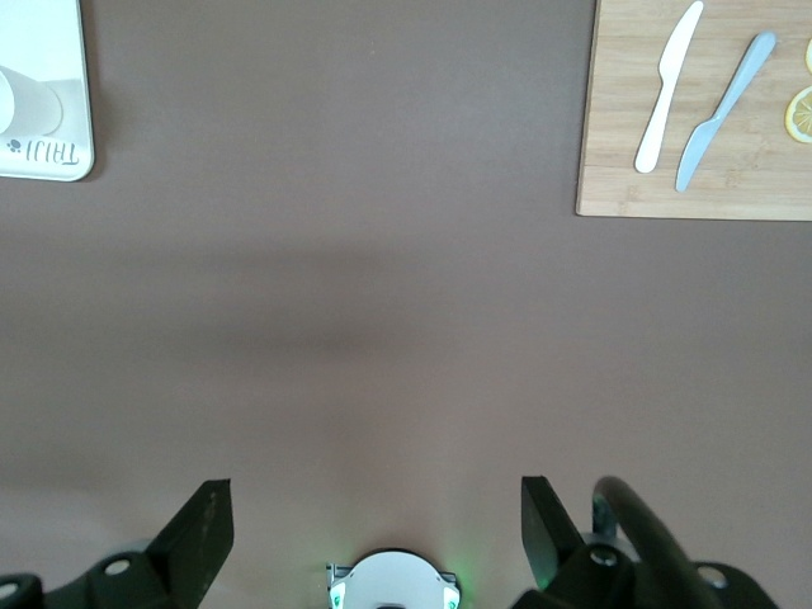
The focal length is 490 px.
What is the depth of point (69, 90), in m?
0.552
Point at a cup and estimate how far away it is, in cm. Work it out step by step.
Location: (29, 104)
Endpoints: (31, 79), (31, 135)
Span in pixels = 135 - 79 = 56 px
Real span ≈ 6.1 cm
Depth = focal length * real span / span in pixels = 490 * 6.1 / 56 = 53.4 cm
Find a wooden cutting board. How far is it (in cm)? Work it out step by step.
Location: (754, 174)
Endpoints: (694, 33), (694, 217)
Span in pixels = 217 - 33 = 184 px
Real span ≈ 19.4 cm
Depth = focal length * real span / span in pixels = 490 * 19.4 / 184 = 51.7 cm
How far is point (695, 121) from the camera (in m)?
0.534
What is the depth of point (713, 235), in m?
0.575
